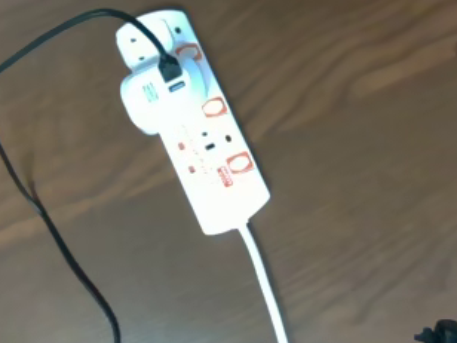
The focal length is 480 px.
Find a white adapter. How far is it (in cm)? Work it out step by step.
Position in the image: (178, 110)
Endpoints: (143, 34), (235, 229)
Apparent size = sqrt((235 - 143)**2 + (229 - 34)**2) = 216 px
Real size ~ 18.9 cm
Distance from the camera = focal length * real size / apparent size = 480 * 18.9 / 216 = 42.0 cm
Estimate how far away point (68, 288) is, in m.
0.45
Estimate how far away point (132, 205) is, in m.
0.45
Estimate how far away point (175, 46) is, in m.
0.42
